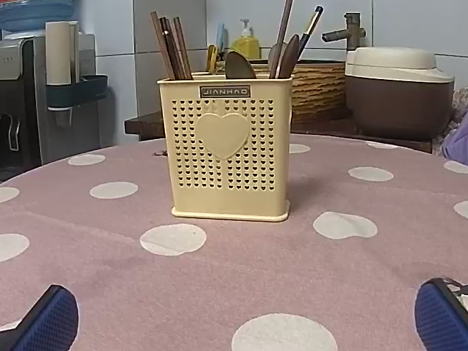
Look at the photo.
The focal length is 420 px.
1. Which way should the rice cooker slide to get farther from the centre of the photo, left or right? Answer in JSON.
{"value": "right"}
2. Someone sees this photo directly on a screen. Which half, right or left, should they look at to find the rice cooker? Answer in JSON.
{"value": "right"}
